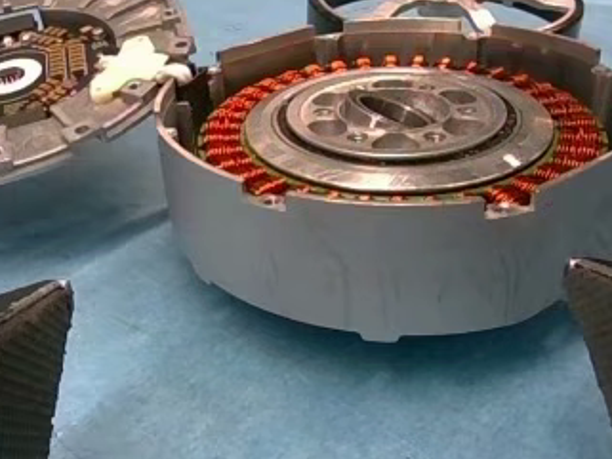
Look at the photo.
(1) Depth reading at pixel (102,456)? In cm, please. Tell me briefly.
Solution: Depth: 11.1 centimetres.
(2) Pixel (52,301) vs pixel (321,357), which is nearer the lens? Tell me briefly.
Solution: Pixel (52,301), it seems.
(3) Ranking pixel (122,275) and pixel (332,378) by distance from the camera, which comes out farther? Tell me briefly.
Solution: Pixel (122,275) is the farther one.
